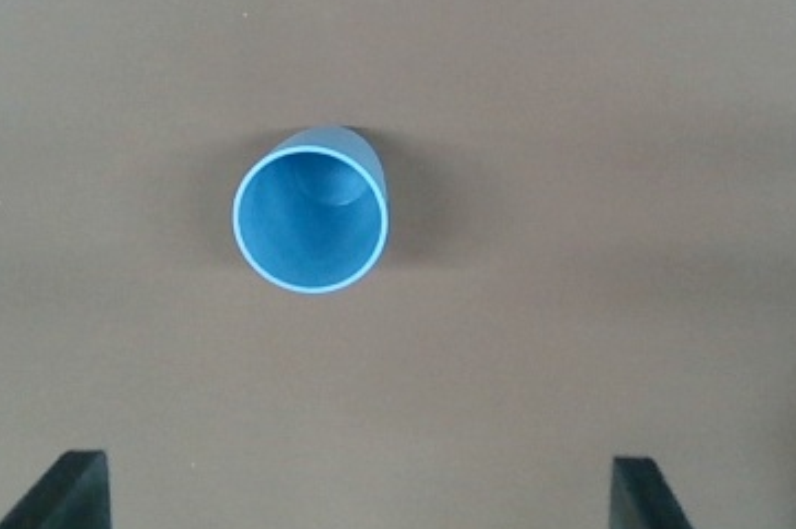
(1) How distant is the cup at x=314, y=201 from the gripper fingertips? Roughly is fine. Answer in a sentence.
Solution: The cup at x=314, y=201 lies roughly 37 cm from the fingertips.
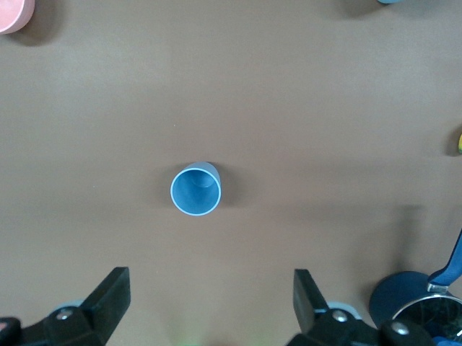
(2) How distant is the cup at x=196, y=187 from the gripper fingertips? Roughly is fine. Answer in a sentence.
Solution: The cup at x=196, y=187 lies roughly 38 cm from the fingertips.
